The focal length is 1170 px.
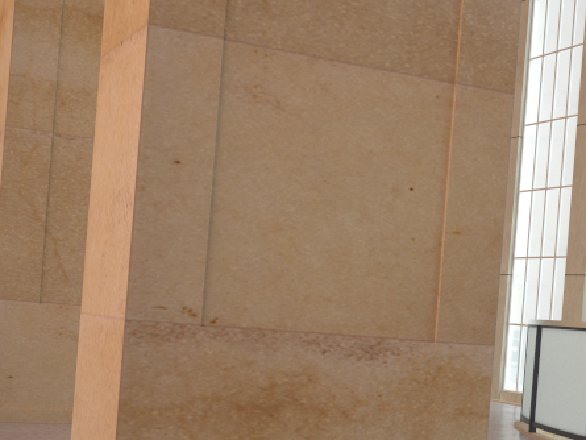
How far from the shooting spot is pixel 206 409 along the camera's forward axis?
8.47m

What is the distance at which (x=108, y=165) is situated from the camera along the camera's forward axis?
9.19 m

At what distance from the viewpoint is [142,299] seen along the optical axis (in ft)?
27.4

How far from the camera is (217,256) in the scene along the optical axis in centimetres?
858

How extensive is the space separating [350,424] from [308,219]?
1604mm

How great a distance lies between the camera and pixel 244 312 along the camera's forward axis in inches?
340

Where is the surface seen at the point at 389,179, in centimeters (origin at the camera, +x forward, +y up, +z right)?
(911, 31, 75)

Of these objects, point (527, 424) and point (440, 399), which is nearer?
point (440, 399)

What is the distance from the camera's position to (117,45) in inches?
365

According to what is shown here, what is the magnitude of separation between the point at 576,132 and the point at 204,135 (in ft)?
65.8

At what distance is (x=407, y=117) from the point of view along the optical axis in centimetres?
919

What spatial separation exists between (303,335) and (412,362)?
3.14 ft

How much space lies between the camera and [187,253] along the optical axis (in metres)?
8.47

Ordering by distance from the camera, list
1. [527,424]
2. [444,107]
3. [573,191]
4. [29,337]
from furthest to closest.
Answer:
1. [573,191]
2. [527,424]
3. [29,337]
4. [444,107]

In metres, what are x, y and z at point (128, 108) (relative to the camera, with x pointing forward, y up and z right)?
(8.75, 0.79, -1.17)

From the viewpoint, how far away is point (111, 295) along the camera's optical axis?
872 centimetres

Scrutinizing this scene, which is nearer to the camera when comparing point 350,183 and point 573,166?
point 350,183

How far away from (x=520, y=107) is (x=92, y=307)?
71.1 ft

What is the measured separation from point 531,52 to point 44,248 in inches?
705

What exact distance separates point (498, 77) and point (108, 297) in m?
3.55

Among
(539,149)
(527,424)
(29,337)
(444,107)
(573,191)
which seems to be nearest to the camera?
(444,107)

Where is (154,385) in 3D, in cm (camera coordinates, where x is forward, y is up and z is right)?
(834, -117, -97)

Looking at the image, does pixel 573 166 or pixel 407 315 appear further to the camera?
pixel 573 166
